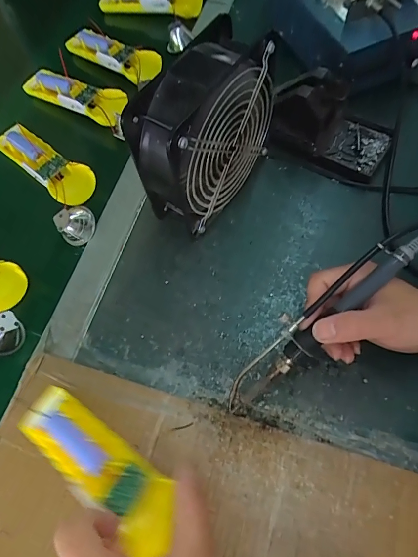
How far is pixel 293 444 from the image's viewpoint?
1.008 feet

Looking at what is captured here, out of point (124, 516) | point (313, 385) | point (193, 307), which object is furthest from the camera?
point (193, 307)

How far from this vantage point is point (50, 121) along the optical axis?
481mm

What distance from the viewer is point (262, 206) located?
40.6cm

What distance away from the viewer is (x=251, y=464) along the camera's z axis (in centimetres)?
30.4

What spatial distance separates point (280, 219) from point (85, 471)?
29.4 centimetres

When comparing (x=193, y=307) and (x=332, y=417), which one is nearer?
(x=332, y=417)

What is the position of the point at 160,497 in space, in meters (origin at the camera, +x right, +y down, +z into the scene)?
(-0.034, 0.152, 0.262)

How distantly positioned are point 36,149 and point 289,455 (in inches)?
15.47

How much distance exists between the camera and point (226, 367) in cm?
34.4

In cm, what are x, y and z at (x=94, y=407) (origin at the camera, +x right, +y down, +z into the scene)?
(-10.0, 11.2, 32.8)

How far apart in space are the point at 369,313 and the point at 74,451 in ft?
0.790

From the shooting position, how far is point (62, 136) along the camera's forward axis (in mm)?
489

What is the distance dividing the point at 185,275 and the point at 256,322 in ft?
0.277

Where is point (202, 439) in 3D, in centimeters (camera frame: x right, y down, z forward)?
(-0.5, 13.4, 31.4)

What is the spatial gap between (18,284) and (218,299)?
19.7 centimetres

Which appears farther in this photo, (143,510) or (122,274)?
(122,274)

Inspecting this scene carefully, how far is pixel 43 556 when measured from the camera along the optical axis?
29.3 centimetres

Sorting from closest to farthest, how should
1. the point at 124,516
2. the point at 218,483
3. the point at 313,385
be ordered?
the point at 124,516 → the point at 218,483 → the point at 313,385

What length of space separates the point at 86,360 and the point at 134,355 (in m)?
0.044

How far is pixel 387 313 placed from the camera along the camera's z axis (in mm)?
273

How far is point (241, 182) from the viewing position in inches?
15.82
